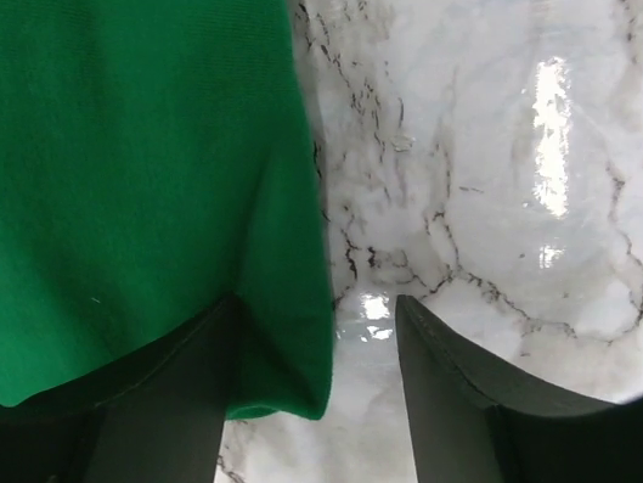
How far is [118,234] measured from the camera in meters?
0.136

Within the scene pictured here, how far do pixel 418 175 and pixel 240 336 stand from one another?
7.5 centimetres

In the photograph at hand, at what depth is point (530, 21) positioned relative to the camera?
118 millimetres

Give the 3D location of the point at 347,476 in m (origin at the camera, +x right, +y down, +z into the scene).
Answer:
(0.010, 0.093, 0.187)

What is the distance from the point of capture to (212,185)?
13.2 cm

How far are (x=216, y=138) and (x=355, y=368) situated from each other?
0.297 feet

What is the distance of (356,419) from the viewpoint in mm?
174

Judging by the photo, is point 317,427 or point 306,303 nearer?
point 306,303

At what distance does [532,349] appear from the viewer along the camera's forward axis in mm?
154

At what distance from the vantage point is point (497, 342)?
0.508ft

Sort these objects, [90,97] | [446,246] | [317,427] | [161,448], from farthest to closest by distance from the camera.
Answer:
[317,427], [446,246], [90,97], [161,448]

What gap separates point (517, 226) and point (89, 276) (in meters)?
0.126

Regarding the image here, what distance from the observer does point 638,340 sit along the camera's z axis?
148 millimetres

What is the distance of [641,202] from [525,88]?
0.048m

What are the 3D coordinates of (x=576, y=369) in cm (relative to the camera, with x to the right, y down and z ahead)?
(8.5, 4.3, 15.5)

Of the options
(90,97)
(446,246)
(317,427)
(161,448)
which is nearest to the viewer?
(161,448)

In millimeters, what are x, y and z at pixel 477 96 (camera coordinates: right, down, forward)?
(42, -39, 126)

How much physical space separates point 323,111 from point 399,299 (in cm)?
5.8

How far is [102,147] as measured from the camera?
12.8 cm

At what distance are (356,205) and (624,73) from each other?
78mm

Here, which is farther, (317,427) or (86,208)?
(317,427)

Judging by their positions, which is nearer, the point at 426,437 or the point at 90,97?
the point at 426,437

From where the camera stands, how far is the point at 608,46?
118 millimetres
